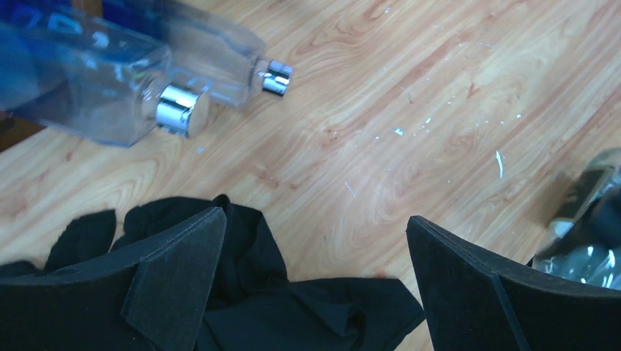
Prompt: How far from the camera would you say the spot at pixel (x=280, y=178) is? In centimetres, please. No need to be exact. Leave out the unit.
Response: 36

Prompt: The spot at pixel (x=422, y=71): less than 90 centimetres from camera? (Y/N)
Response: Y.

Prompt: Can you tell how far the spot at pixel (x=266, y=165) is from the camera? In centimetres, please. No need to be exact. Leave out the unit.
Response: 36

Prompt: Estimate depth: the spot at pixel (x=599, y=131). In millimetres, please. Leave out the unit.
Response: 419

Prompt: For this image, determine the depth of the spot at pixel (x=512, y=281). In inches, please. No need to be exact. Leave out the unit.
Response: 3

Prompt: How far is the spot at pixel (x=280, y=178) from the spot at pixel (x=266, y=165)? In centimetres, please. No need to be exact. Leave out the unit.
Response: 2

